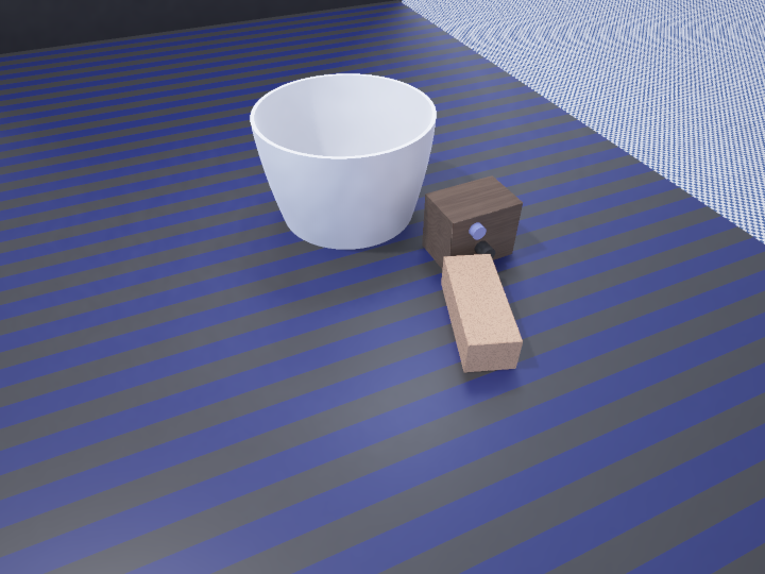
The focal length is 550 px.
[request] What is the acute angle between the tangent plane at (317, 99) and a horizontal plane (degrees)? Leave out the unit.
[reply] 84
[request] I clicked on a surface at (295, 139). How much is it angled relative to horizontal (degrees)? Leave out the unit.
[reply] 80
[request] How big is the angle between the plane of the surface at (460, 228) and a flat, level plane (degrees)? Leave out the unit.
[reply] 89
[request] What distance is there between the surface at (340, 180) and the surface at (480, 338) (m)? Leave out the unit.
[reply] 0.236
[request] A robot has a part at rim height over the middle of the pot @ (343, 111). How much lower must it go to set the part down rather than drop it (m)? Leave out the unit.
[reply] 0.144
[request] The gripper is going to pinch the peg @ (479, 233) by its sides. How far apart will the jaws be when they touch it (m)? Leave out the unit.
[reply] 0.017
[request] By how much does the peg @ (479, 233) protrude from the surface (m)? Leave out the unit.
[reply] 0.010
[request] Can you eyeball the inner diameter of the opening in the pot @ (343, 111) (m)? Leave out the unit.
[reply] 0.220
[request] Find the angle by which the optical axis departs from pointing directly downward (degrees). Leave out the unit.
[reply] 47
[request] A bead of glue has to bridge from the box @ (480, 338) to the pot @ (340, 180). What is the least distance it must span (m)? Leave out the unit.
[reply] 0.094
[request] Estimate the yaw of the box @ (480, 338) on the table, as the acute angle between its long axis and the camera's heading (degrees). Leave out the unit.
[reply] 6
